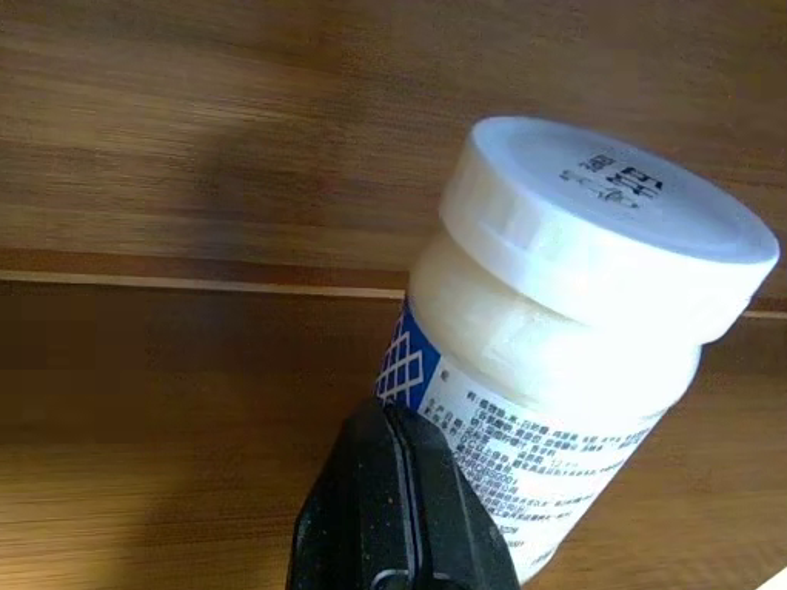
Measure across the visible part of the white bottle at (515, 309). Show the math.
Actual span ~ 4.9 cm
Endpoints: (428, 246), (661, 414)
Apparent span = sqrt((661 - 428)**2 + (414 - 246)**2) = 287 px
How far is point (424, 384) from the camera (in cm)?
10.7
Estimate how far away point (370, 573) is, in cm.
6.7
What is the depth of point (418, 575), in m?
0.07
